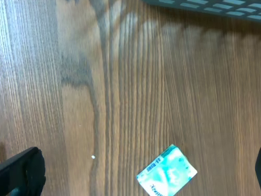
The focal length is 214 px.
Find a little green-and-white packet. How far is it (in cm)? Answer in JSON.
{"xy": [166, 173], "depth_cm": 30.7}
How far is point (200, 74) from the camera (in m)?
0.351
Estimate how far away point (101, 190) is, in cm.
30.8
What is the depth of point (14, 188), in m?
0.077
